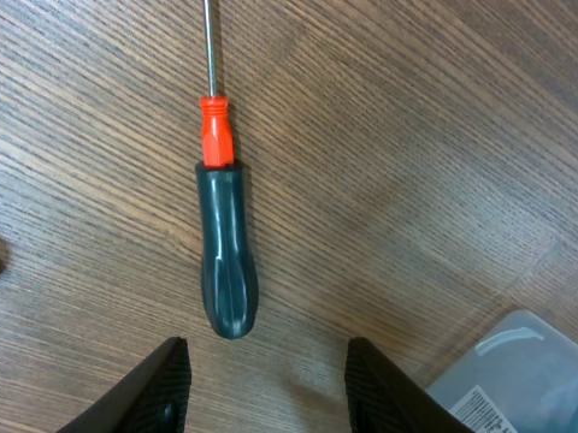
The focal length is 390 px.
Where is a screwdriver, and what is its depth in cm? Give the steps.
Pixel: (225, 271)
Endpoints: (195, 171), (243, 167)
Span in the image = sqrt((243 - 195)**2 + (171 - 167)**2) = 48 px
Actual span ~ 1.7 cm
Distance = focal length * actual span / span in the image = 390 * 1.7 / 48 = 13.8 cm
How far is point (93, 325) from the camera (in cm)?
17.3
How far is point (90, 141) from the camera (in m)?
0.143
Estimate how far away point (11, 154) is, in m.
0.140
